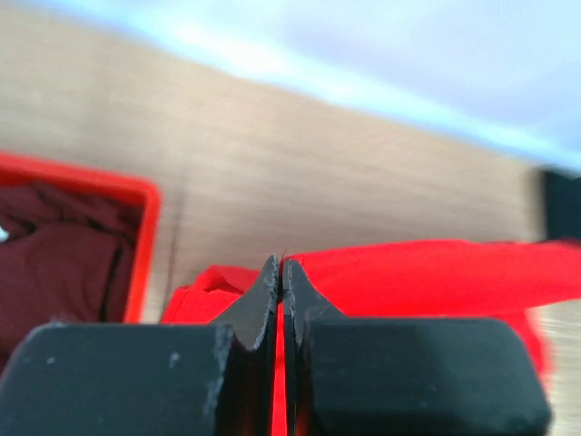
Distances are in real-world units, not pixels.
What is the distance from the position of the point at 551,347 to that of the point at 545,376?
0.053 meters

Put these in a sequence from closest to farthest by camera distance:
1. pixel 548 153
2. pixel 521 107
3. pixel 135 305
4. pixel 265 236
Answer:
pixel 135 305, pixel 265 236, pixel 521 107, pixel 548 153

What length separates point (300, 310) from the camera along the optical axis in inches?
3.52

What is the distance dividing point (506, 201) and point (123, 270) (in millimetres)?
635

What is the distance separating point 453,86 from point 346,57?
0.555 feet

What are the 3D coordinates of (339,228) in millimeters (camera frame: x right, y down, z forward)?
(68, 12, 507)

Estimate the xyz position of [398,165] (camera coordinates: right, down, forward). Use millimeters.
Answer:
(171, -87, 570)

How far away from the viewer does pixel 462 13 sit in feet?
1.297

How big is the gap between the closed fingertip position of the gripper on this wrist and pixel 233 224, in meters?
0.312

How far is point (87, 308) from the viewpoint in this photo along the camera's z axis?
340 mm

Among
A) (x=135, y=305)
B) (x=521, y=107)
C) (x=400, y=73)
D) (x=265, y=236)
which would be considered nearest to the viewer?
(x=135, y=305)

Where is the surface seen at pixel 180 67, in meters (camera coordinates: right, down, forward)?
(-0.148, -0.203, 0.472)

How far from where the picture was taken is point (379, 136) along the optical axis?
0.568m

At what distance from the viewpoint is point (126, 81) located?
0.444 metres

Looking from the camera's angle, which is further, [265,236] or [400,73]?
[400,73]

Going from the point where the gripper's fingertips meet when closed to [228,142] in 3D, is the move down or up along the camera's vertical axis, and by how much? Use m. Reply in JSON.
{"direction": "up", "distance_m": 0.122}

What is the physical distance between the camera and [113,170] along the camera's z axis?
0.416 metres

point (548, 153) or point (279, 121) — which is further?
point (548, 153)

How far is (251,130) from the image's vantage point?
0.491m

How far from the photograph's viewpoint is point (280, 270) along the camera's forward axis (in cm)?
13.0

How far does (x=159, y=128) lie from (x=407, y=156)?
38.0 cm

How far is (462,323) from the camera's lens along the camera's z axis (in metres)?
0.035

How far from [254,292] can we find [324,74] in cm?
47.3

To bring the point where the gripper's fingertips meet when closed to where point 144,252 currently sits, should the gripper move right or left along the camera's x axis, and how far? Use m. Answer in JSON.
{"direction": "left", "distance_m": 0.135}

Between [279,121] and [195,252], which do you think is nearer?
[195,252]

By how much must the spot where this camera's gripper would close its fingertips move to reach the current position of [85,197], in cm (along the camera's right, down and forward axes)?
(-19.7, -4.0, 19.5)

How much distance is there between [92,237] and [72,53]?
0.793 feet
